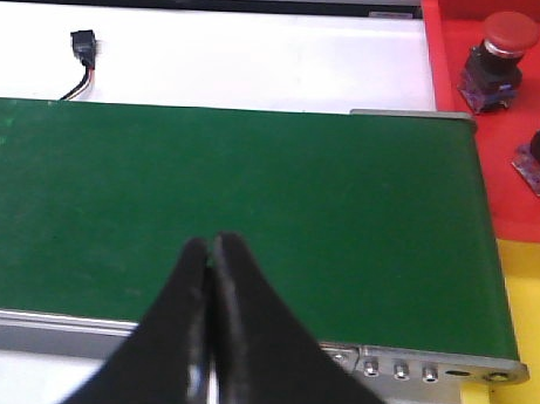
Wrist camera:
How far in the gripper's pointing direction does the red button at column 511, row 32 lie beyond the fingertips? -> 30.0 cm
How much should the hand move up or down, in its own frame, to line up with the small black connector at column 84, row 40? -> 4.1 cm down
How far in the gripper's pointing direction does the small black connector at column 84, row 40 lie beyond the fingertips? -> 41.3 cm
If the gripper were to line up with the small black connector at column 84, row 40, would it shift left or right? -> left
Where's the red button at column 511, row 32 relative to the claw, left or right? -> right
